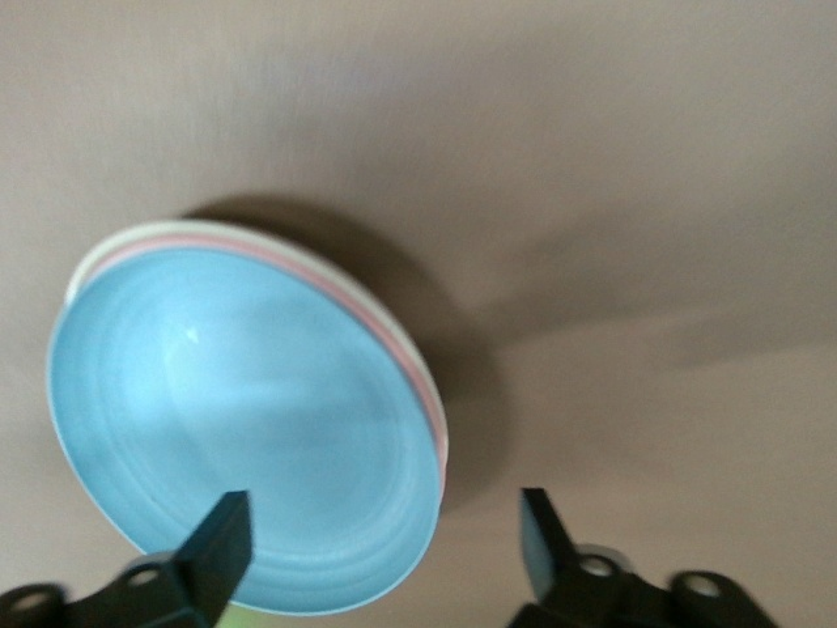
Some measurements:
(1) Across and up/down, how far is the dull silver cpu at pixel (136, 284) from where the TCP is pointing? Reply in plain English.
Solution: I'd need a view that shows the dull silver cpu, and this one doesn't.
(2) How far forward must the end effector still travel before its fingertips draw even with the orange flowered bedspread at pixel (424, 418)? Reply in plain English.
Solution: I can't answer that: there isn't an orange flowered bedspread in the photo.
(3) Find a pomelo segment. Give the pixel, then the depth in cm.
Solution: There isn't a pomelo segment in this view.
